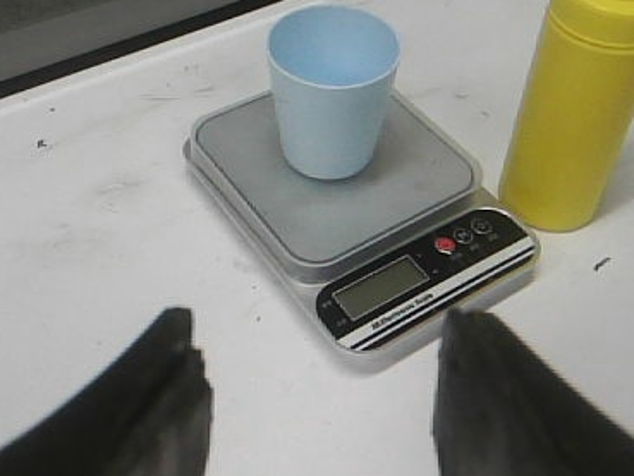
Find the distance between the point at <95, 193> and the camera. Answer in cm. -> 54.5 cm
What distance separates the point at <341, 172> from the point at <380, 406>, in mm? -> 136 mm
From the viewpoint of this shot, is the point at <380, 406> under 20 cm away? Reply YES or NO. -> NO
